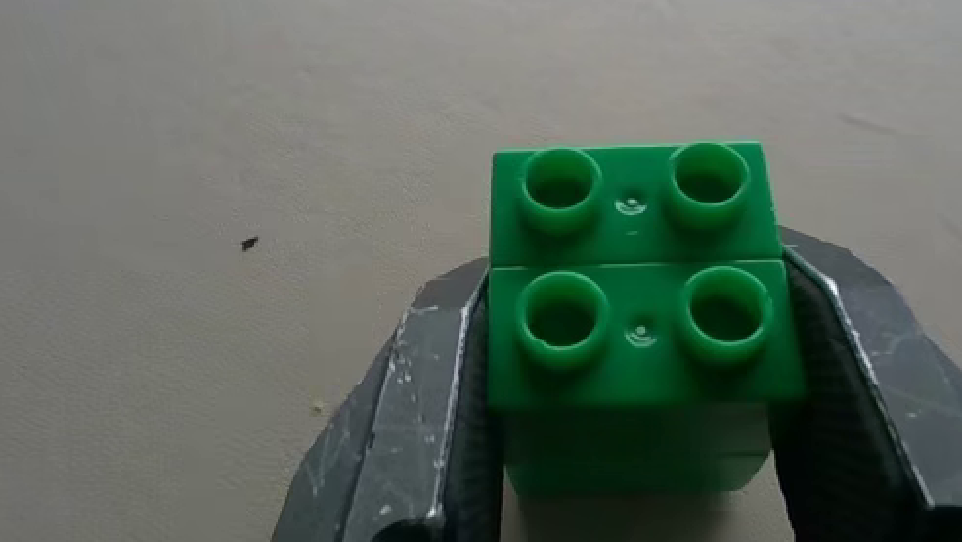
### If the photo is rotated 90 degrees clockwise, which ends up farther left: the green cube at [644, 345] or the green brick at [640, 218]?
The green cube.

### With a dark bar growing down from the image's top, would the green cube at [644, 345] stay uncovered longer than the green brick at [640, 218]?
Yes.

